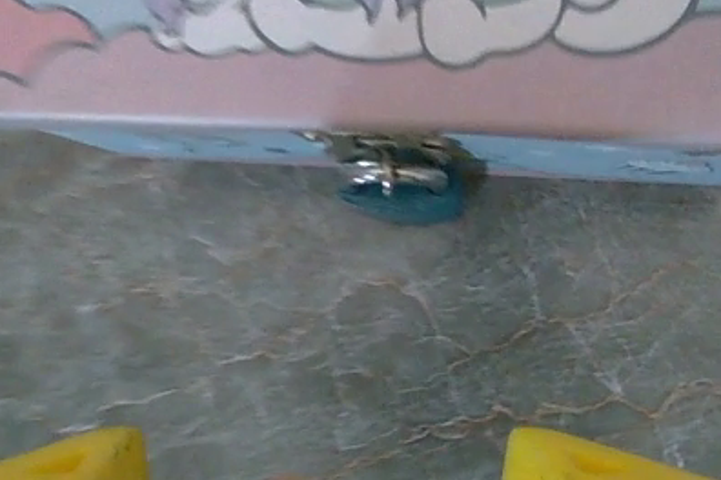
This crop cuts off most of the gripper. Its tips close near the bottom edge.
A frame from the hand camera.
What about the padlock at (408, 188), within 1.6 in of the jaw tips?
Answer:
No
